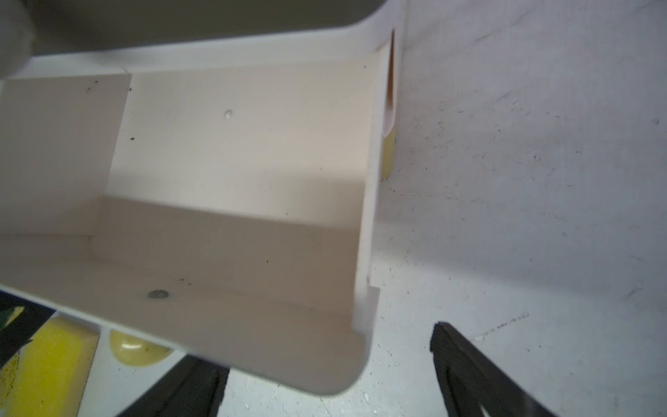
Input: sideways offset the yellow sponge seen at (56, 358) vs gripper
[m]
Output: left 0.270 m
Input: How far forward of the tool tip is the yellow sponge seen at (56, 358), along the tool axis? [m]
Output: 0.077 m
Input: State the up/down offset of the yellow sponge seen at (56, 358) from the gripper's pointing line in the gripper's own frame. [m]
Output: down 0.143 m
